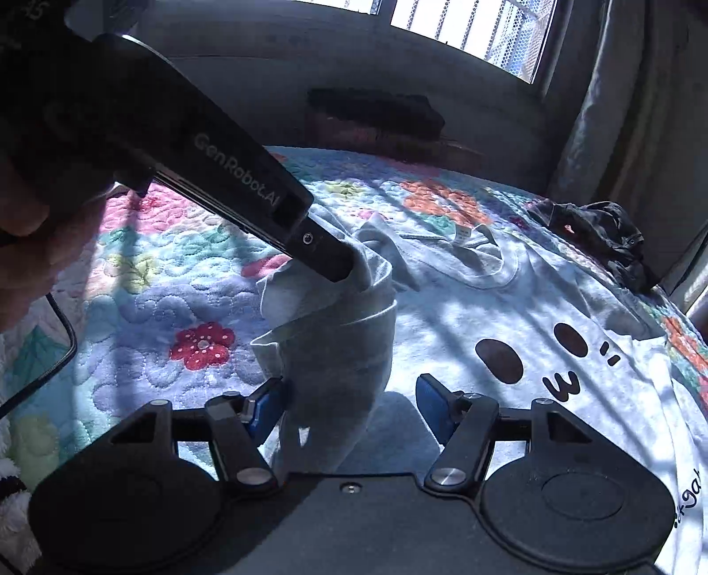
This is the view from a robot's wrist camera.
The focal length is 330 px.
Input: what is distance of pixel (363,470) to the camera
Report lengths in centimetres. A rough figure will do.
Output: 17 cm.
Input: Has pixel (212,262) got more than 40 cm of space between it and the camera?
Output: No.
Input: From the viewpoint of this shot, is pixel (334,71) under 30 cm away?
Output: No.
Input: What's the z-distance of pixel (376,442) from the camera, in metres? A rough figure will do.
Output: 0.18 m.
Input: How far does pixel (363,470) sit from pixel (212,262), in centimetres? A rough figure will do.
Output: 23 cm.
